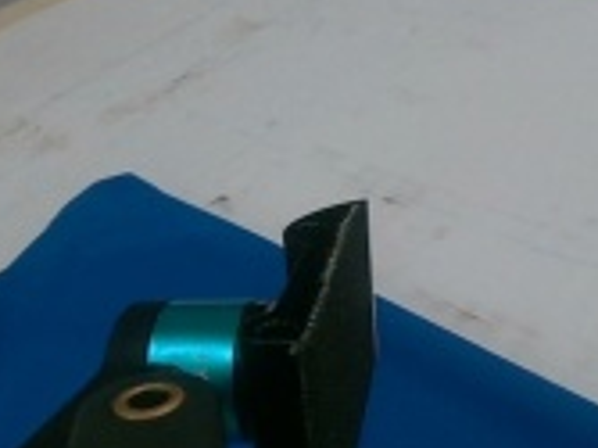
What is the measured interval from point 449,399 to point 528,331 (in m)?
0.04

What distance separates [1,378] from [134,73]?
22.9 centimetres

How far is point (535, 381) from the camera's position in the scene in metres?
0.22

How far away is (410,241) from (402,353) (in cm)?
5.9

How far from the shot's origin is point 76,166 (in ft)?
1.32

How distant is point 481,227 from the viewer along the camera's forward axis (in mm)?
284

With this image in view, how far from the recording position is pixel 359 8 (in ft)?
1.52

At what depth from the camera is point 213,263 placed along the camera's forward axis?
30.5 cm

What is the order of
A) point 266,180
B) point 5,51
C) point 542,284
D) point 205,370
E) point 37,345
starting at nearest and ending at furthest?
point 205,370, point 542,284, point 37,345, point 266,180, point 5,51

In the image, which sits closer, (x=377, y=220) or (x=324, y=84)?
(x=377, y=220)

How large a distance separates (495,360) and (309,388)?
0.537 ft

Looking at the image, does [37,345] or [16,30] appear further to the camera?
[16,30]

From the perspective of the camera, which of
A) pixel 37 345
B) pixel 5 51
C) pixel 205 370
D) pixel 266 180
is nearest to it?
pixel 205 370

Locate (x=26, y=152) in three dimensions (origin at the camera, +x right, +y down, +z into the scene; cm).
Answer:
(-13.2, -3.5, 42.7)

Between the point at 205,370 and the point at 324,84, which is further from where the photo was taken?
the point at 324,84

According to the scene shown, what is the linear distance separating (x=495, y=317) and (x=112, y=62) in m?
0.32

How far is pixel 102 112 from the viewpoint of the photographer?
0.44m

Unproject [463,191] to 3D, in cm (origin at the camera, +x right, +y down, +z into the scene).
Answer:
(6.5, -1.3, 30.4)

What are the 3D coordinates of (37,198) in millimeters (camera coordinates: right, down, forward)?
(-116, -11, 388)

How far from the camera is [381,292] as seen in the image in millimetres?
274

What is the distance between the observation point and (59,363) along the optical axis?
28.7 cm

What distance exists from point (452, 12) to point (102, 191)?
0.21 meters

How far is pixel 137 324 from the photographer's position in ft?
0.29
